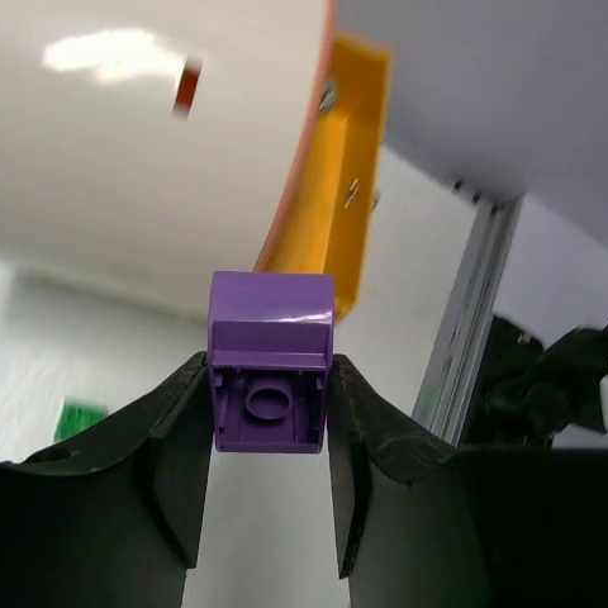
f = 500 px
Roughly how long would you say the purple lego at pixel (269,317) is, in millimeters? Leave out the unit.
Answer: 51
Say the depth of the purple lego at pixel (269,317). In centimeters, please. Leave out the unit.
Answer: 12.6
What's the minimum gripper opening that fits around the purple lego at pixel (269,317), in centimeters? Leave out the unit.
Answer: 3.1
